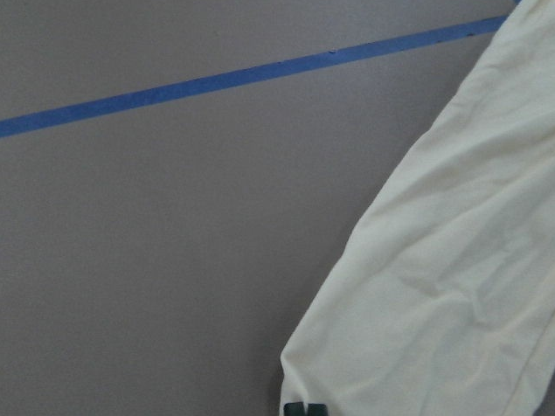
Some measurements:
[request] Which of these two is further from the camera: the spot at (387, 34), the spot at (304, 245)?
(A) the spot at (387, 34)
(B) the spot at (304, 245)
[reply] (A) the spot at (387, 34)
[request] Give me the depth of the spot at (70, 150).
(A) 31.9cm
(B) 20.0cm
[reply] (B) 20.0cm
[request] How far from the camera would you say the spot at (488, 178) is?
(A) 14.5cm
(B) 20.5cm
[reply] (B) 20.5cm
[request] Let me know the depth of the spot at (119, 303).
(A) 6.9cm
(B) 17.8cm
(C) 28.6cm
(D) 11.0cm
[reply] (B) 17.8cm
